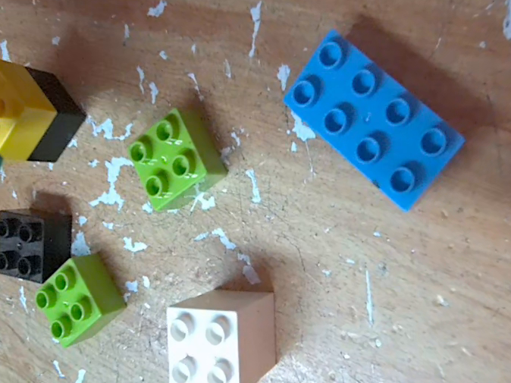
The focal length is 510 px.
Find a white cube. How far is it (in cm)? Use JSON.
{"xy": [221, 327], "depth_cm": 19.6}
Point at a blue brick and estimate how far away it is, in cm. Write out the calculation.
Location: (358, 108)
Opposite edges: (306, 65), (437, 176)
Size in the image = √((437 - 306)² + (176 - 65)²) = 172 px
Real size ≈ 6.3 cm
Depth = focal length × real size / size in the image = 510 × 6.3 / 172 = 18.7 cm
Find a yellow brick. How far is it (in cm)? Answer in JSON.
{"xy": [9, 111], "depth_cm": 23.4}
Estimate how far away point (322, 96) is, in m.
0.193
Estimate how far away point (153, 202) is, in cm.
23.0
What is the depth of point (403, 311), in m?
0.208
